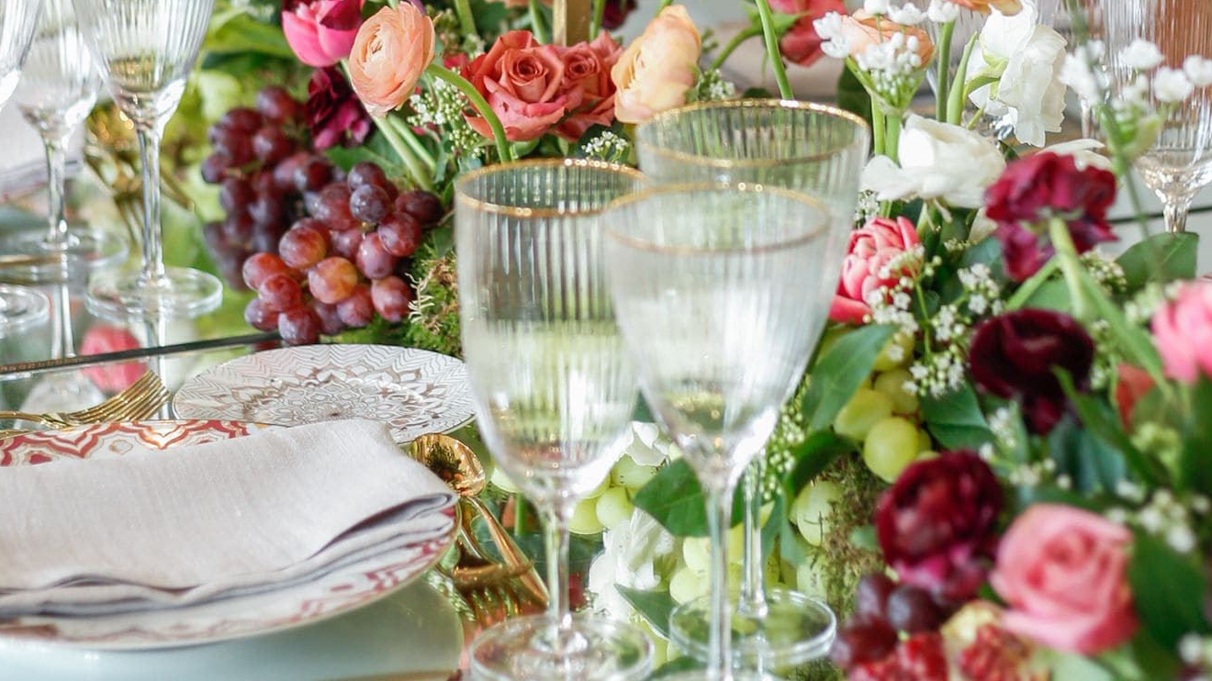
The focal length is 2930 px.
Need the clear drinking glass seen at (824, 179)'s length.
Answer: Around 23.0 cm
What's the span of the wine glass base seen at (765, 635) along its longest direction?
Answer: Around 6.6 cm
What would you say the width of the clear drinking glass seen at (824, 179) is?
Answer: Around 8.0 cm
